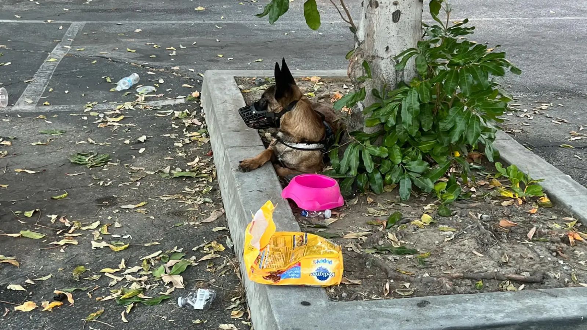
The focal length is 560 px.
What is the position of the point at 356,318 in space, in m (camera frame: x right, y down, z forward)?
(0.30, 0.73, 2.68)

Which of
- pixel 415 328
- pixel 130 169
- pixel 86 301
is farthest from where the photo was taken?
pixel 130 169

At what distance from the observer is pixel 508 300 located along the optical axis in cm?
288

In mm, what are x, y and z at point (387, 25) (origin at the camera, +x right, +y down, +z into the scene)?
(699, -1041, 4168)

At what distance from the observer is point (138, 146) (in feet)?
18.6

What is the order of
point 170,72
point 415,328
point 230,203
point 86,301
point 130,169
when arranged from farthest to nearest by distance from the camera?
point 170,72, point 130,169, point 230,203, point 86,301, point 415,328

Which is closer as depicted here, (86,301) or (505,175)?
(86,301)

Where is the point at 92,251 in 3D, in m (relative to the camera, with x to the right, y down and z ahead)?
(-1.41, 0.60, 3.91)

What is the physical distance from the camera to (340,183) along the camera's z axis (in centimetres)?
420

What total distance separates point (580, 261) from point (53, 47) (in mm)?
7875

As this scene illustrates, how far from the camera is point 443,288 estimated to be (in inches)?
123

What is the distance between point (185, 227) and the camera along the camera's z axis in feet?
13.9

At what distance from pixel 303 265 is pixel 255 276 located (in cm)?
25

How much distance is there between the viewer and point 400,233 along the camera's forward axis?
3.70m

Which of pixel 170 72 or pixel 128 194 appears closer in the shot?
pixel 128 194

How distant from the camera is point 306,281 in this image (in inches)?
115

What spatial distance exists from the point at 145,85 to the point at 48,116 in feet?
4.61

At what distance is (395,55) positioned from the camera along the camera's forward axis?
4258 mm

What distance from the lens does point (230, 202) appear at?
4.19 metres

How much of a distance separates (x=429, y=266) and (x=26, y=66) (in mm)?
6550

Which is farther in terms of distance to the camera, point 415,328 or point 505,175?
point 505,175

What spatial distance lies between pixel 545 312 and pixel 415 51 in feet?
6.34

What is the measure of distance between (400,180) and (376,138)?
0.50 metres
